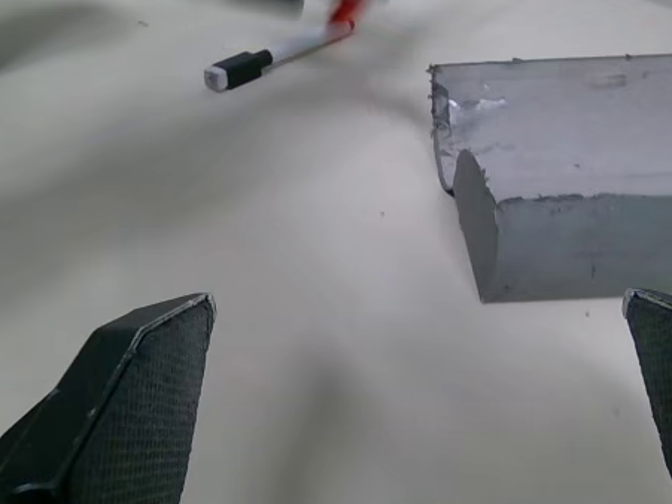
**Question:** I need to know which of the surface at (x=604, y=255) and the white marker at (x=279, y=58) is farther from the camera. Answer in a sentence.
**Answer:** That would be the white marker at (x=279, y=58).

**Question:** does the camera sit more than 2 inches from the surface at (x=206, y=337)
**Answer:** Yes.

**Question:** Which is more close to camera, the surface at (x=441, y=170) or the surface at (x=496, y=206)? Answer in a sentence.
**Answer:** The surface at (x=496, y=206) is closer to the camera.

**Question:** For the surface at (x=122, y=322) and the surface at (x=432, y=208), whose distance to the camera is larger? Answer in a sentence.
**Answer:** I think the surface at (x=432, y=208).

**Question:** Please tell me the depth of the surface at (x=577, y=140) as seen from the camera. (Unit: inches) Tell me briefly.
**Answer:** About 10.0 inches from the camera.

